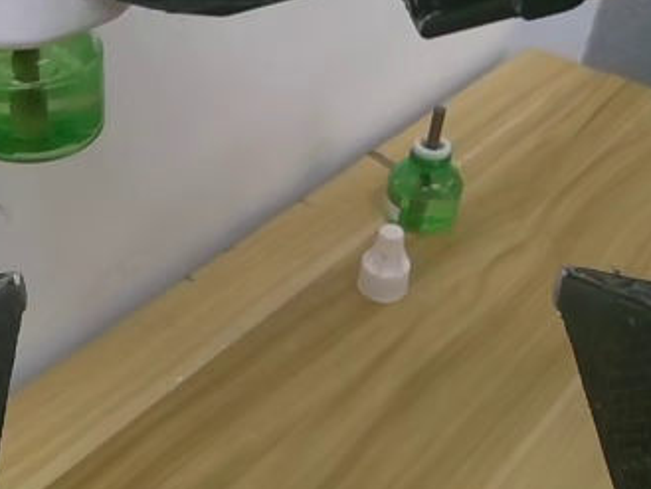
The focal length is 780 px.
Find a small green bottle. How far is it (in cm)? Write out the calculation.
Location: (424, 183)
Endpoints: (392, 172), (460, 172)
Size in the image = 460 - 392 = 68 px
True size: about 4.0 cm
Distance from the camera = focal length * true size / size in the image = 780 * 4.0 / 68 = 45.9 cm
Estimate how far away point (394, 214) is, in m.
0.493
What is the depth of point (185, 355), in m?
0.416
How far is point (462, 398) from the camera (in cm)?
39.1
